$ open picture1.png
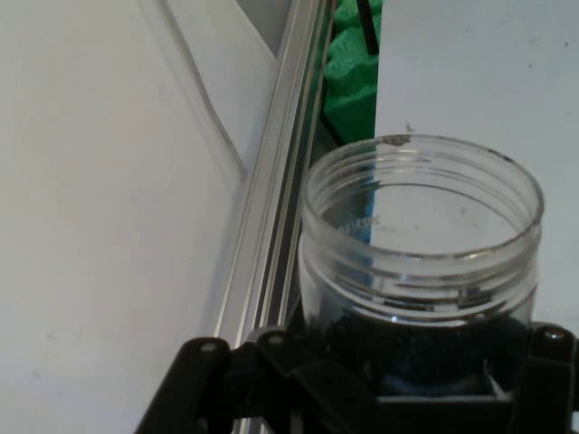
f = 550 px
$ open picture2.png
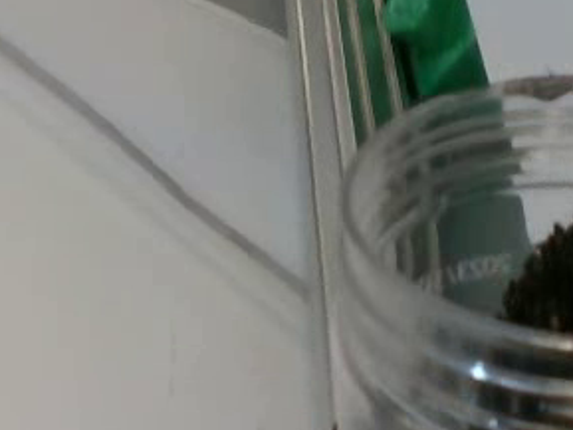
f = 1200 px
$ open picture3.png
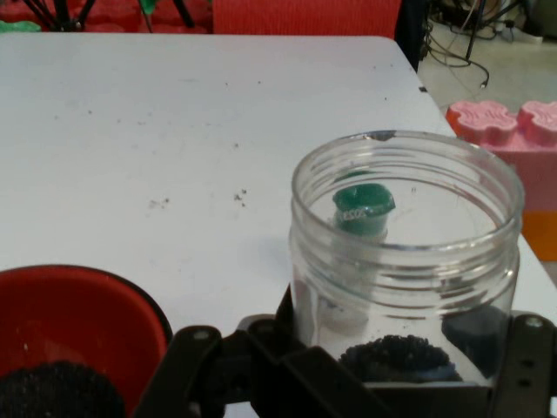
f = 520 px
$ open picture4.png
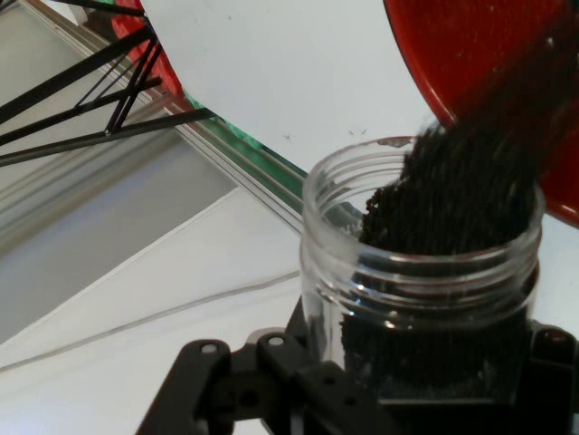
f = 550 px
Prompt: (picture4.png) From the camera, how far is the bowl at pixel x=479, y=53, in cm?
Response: 21.2 centimeters

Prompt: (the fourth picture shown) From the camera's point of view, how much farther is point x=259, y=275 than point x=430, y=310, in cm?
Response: 64.6 centimeters

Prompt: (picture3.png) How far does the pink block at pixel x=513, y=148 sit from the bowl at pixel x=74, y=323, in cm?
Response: 94.6 centimeters

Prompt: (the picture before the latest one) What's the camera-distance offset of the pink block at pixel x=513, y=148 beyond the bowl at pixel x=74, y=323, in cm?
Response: 72.7 centimeters

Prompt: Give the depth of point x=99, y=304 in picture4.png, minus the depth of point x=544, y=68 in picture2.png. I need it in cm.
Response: 22.9 centimeters

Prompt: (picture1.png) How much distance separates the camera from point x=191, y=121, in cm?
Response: 67.0 centimeters

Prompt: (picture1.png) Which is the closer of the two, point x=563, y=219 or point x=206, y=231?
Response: Point x=563, y=219

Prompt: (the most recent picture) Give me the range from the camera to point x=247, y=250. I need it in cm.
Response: 81.6 centimeters

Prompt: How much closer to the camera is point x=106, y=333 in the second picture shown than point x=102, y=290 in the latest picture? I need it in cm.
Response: 18.0 centimeters

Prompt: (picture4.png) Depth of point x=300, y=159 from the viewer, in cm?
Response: 55.9 centimeters

